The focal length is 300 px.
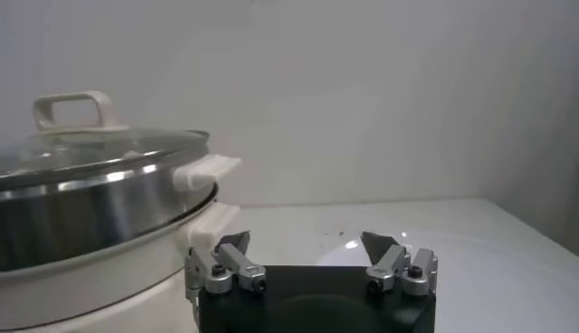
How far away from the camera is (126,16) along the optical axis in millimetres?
632

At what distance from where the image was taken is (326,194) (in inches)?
27.05

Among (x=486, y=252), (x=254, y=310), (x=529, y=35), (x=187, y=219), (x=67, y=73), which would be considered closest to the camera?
(x=254, y=310)

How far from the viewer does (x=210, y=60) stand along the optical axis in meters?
0.640

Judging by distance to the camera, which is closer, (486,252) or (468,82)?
(486,252)

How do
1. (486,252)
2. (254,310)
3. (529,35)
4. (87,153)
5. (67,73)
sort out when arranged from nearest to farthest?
(254,310) < (87,153) < (486,252) < (529,35) < (67,73)

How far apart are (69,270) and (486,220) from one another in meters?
0.638

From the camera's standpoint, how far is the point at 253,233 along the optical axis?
0.589 meters

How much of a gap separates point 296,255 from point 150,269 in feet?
0.890

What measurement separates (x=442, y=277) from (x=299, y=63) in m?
0.465

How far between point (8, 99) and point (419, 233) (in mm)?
978

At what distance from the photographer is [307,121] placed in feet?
2.128

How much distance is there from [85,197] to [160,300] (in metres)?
0.125

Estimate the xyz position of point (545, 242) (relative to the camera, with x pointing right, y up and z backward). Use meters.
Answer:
(0.409, -0.120, -0.474)

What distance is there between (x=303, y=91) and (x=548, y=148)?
53.3cm

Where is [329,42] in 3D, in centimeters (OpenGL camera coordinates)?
(7.4, 25.1, -59.6)

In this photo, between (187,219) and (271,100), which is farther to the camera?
(271,100)

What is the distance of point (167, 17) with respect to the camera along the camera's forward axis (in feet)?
2.018

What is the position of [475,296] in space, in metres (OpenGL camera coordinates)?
(0.231, -0.162, -0.371)

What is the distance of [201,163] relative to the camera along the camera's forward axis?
0.306 metres

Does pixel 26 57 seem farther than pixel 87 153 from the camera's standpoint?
Yes

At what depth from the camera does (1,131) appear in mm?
737

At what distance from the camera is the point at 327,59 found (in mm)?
605
